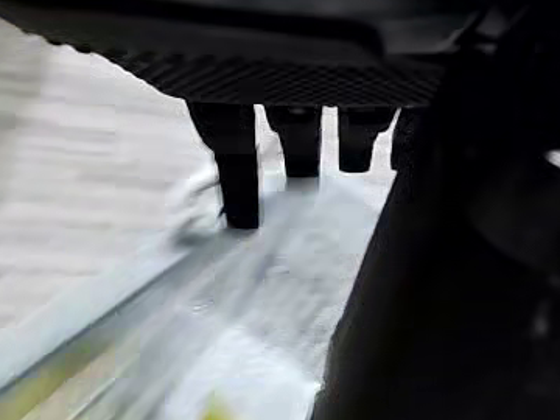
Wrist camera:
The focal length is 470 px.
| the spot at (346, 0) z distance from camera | 5.3 centimeters |
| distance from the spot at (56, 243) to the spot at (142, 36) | 98.3 centimeters |
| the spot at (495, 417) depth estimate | 6.1 centimeters |
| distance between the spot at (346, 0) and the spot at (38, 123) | 131.3 centimeters |
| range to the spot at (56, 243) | 95.8 centimeters |
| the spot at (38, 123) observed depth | 121.8 centimeters |
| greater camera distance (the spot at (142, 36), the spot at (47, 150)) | the spot at (47, 150) |
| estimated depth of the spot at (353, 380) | 7.4 centimeters |
